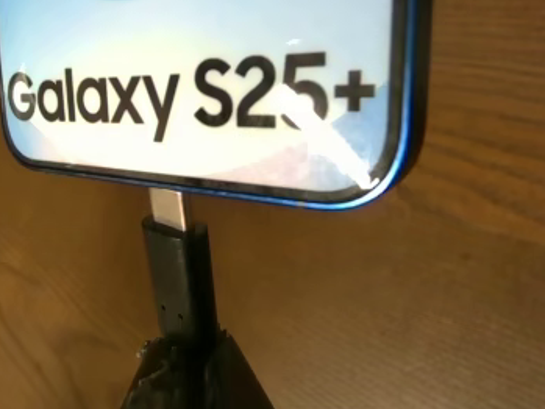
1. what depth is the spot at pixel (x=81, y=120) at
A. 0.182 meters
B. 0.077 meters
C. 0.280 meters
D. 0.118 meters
B
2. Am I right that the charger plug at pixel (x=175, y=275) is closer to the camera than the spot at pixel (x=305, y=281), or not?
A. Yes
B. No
A
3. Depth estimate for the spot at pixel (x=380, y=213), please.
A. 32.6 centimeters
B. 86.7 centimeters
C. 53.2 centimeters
A
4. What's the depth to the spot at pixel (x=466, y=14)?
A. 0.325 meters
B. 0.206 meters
A
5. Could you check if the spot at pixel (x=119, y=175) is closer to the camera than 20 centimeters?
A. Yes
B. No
A
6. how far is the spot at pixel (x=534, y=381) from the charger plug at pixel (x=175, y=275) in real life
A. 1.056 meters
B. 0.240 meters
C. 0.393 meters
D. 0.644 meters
B
